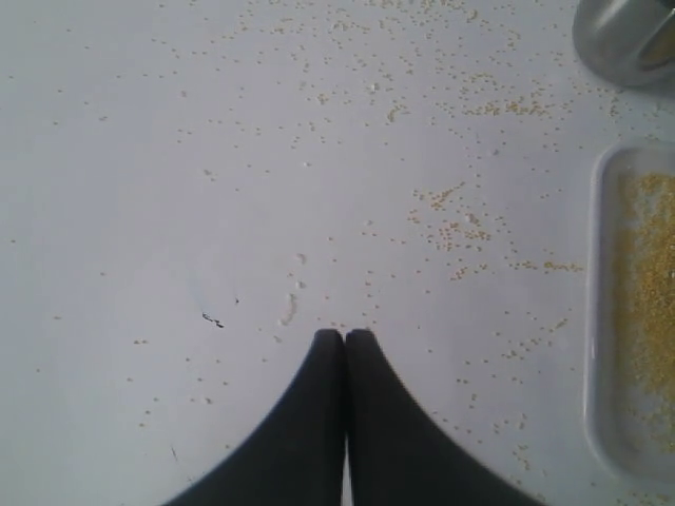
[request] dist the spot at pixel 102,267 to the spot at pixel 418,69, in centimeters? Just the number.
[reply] 23.1
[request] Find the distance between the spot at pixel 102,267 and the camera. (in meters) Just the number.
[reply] 0.302
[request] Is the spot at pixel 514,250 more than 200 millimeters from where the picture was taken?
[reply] Yes.
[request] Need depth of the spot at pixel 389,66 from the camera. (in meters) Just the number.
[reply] 0.343
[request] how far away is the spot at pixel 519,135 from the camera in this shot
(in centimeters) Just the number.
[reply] 32.8
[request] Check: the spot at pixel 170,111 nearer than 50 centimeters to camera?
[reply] Yes.
